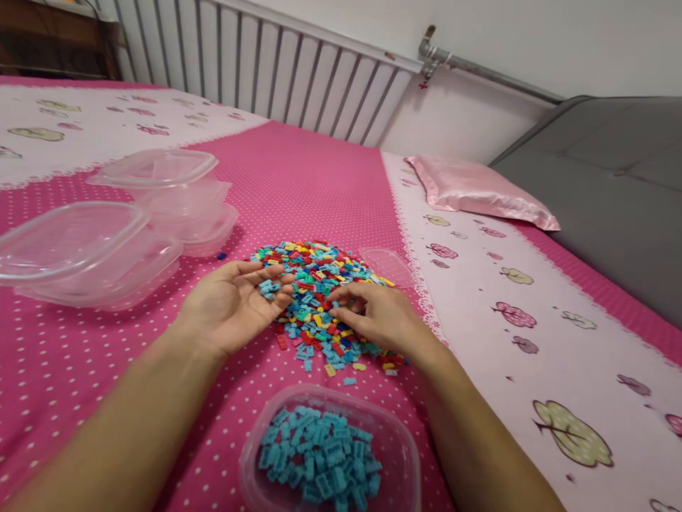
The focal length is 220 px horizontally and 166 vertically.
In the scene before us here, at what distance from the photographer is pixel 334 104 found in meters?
1.314

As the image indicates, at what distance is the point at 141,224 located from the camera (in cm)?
20.4

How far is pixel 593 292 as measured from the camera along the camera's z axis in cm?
60.3

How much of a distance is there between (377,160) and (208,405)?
1.347 m

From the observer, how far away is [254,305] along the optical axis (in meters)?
0.219

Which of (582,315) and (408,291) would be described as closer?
(408,291)

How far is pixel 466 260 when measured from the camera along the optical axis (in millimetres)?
566

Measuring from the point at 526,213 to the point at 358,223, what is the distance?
72.0cm

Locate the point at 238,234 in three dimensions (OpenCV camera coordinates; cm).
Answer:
(-18.0, -4.9, 38.3)

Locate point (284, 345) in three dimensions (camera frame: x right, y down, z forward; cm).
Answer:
(-6.5, 13.5, 25.0)

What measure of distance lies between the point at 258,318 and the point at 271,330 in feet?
0.233

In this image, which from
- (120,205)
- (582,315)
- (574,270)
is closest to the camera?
(120,205)

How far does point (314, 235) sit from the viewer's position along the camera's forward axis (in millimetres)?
454

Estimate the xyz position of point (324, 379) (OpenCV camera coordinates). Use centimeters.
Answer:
(-1.7, 17.2, 23.2)

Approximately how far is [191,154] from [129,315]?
0.842 feet

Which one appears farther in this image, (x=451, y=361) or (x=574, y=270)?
(x=574, y=270)

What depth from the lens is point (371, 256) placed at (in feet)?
1.471

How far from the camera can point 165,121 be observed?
2.463 feet

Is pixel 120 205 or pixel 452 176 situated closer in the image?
pixel 120 205

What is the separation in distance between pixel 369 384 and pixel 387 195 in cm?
73.8

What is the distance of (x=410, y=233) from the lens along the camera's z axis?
0.602 m

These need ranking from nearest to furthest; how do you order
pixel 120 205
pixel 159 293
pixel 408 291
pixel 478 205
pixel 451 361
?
pixel 451 361 → pixel 120 205 → pixel 159 293 → pixel 408 291 → pixel 478 205

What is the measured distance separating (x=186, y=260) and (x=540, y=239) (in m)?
1.063
